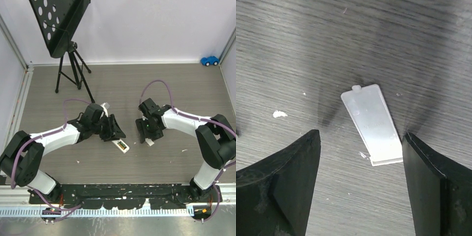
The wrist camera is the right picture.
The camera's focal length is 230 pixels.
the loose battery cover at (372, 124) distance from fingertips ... 1.0 centimetres
